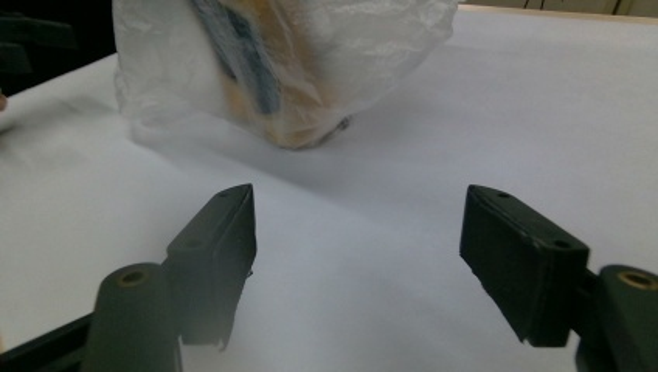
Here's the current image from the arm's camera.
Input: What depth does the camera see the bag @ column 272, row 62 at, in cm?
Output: 21.4 cm
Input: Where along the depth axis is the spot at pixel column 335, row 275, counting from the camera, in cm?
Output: 17.5 cm
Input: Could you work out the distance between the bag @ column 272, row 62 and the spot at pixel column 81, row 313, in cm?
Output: 18.3 cm
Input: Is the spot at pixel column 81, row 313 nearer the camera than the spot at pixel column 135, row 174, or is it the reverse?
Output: the spot at pixel column 81, row 313
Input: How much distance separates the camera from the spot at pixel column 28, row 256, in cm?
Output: 22.8 cm
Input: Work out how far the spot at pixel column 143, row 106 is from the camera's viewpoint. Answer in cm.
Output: 30.3 cm
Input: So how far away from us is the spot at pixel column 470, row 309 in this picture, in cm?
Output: 15.0 cm
